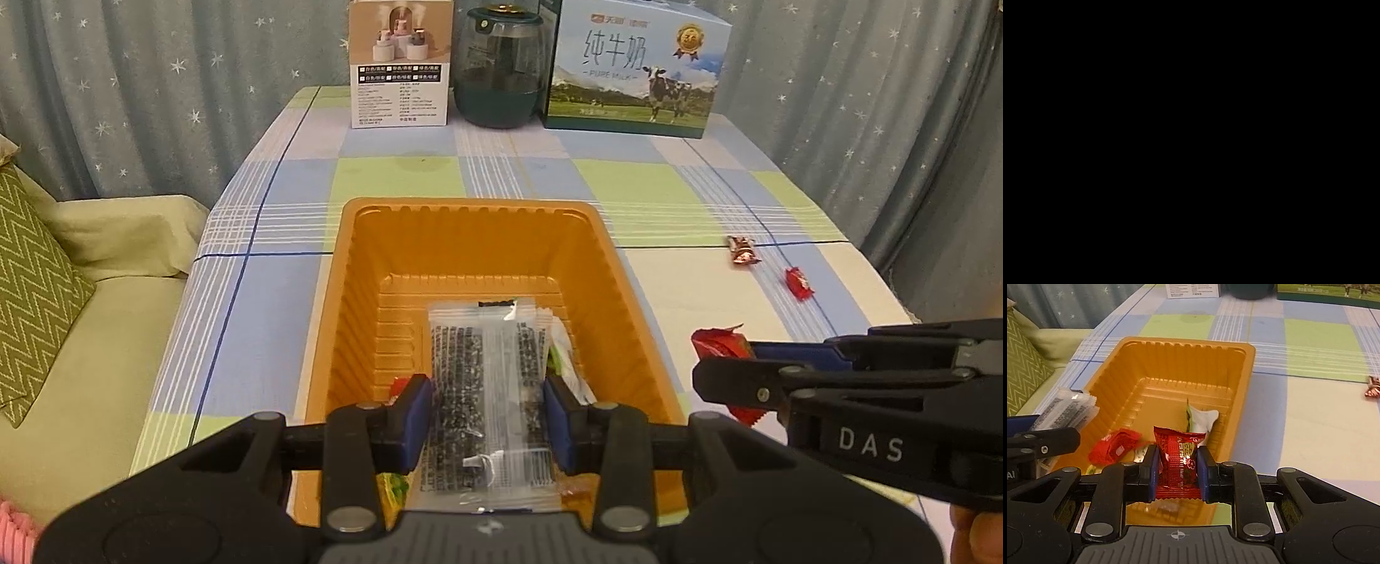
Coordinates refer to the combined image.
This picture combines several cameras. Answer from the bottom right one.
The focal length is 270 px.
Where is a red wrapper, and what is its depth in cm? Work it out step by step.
Pixel: (1116, 445)
Opposite edges: (1090, 463), (1137, 431)
Size in pixels = √((1137 − 1090)² + (463 − 431)²) = 57 px
Physical size ≈ 7.6 cm
Depth = focal length × physical size / size in pixels = 270 × 7.6 / 57 = 36.0 cm
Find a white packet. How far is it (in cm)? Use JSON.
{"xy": [1203, 419], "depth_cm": 33.7}
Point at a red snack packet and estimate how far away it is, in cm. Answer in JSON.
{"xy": [1180, 463], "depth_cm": 13.7}
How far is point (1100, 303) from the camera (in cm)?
103.4
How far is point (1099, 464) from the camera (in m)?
0.324
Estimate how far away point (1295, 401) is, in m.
0.359
